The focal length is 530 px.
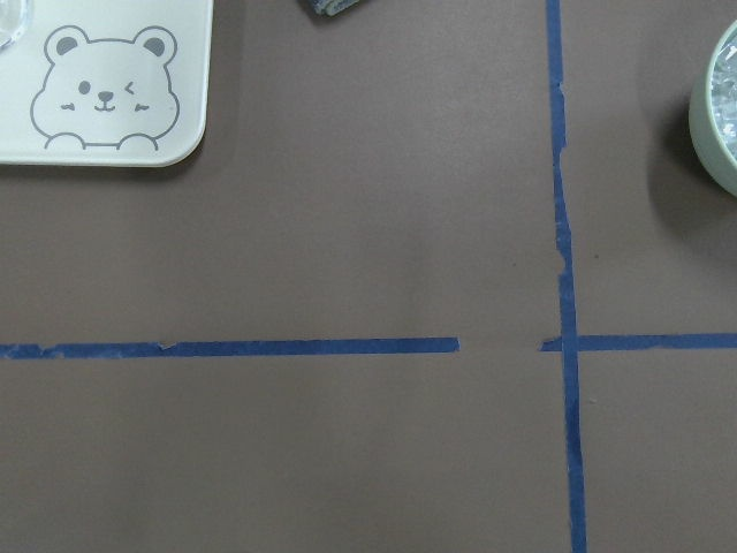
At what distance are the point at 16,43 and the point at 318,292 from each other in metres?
0.28

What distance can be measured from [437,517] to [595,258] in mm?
197

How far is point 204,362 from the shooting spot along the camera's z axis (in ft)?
1.14

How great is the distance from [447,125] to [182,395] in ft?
0.83

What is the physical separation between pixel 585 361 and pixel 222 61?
0.32 metres

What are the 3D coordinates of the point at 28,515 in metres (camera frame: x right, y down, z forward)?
(-0.218, 0.153, 0.337)

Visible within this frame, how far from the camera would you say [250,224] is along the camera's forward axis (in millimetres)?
358

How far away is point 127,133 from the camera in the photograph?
1.193 feet

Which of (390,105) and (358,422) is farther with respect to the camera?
(390,105)

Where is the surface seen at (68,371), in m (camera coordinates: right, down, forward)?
(-0.197, 0.063, 0.347)

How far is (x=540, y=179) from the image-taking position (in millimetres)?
360

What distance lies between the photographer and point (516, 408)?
343mm

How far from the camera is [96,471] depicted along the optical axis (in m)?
0.34

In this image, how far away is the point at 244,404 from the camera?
0.34m

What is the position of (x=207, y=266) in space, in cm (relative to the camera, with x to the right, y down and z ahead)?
(-10.8, -0.5, 35.5)

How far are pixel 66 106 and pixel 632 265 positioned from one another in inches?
15.74

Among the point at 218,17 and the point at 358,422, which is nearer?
the point at 358,422

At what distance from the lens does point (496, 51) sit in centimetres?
37.1

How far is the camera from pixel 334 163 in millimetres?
362

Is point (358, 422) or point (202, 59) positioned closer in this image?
point (358, 422)

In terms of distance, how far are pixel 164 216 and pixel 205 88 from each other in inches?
3.64
